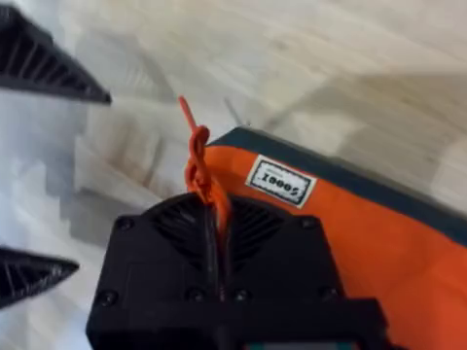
**Length of the white label (longest side)? Roughly is fine.**
It measures roughly 3cm.

**narrower than 3cm, the white label? (Y/N)**
Y.

**Depth reading at the white label? Roughly is fine.**
Maybe 19cm.

